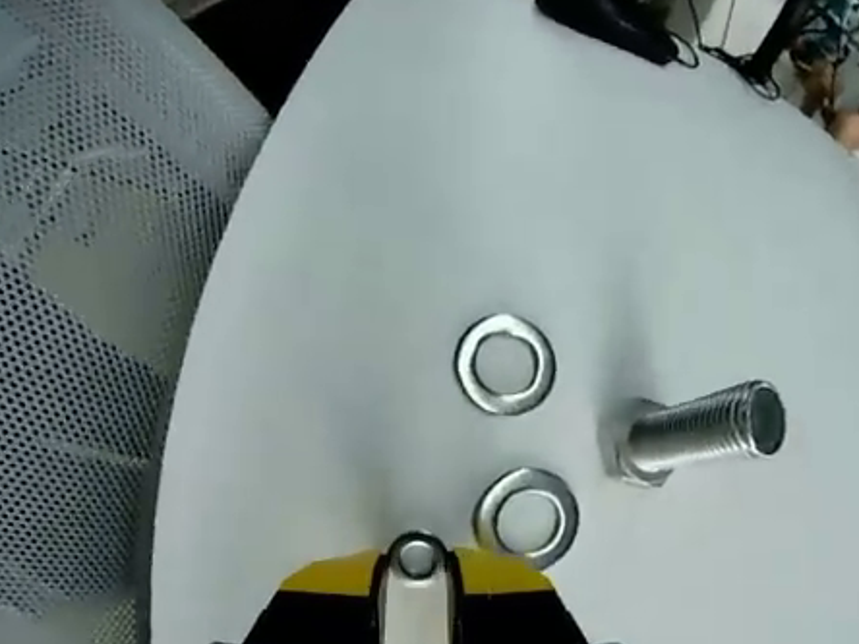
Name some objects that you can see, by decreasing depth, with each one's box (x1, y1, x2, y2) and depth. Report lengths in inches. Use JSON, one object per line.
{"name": "silver metal washer", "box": [455, 313, 555, 416], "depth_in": 5.6}
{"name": "silver metal washer", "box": [472, 468, 578, 571], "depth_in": 5.1}
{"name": "silver metal bolt", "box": [615, 381, 785, 487], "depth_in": 2.6}

